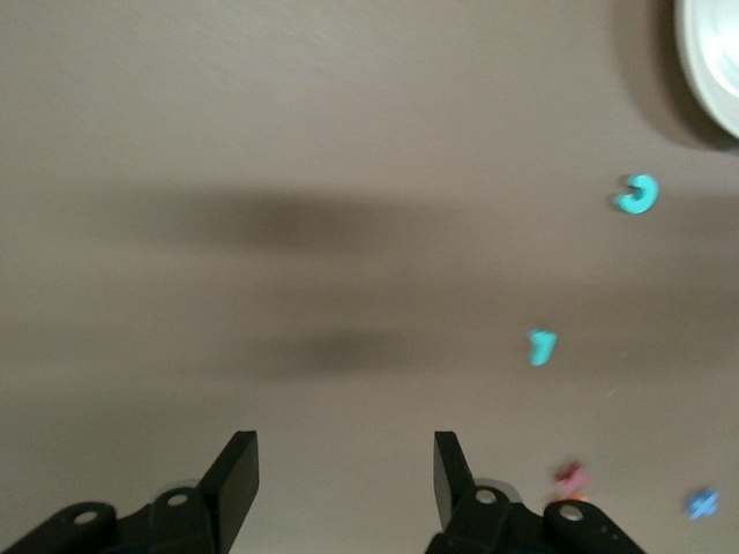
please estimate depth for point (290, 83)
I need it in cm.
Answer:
24.0 cm
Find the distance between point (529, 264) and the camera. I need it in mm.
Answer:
303 mm
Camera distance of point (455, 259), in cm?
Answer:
29.1 cm
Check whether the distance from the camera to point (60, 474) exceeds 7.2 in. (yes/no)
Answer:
yes
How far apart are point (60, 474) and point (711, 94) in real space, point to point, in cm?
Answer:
47.5 cm
